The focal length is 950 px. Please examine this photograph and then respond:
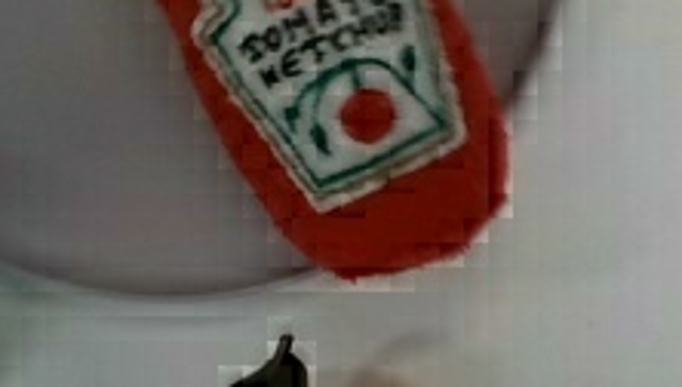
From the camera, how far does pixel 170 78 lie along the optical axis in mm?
288

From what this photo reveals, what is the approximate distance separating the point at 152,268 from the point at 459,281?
0.303 ft

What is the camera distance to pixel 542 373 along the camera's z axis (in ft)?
0.92

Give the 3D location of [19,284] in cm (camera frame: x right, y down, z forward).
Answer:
(-9.6, 2.7, 28.3)

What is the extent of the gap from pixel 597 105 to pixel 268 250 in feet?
0.37

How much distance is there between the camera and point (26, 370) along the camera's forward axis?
0.28 meters

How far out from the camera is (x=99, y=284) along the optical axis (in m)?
0.28

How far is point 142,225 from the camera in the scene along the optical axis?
0.925 ft

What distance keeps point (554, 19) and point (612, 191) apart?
58mm

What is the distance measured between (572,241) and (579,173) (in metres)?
0.02

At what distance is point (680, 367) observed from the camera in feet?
0.93

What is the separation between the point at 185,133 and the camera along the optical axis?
28.6 centimetres

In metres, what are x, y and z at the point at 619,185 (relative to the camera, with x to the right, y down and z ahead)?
(0.086, -0.002, 0.292)

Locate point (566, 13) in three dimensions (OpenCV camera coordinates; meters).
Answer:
(0.072, -0.057, 0.302)

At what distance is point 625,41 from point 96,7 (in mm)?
165

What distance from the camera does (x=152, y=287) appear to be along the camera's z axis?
0.28m

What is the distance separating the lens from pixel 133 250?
0.28m

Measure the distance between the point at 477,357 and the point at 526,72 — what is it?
90mm
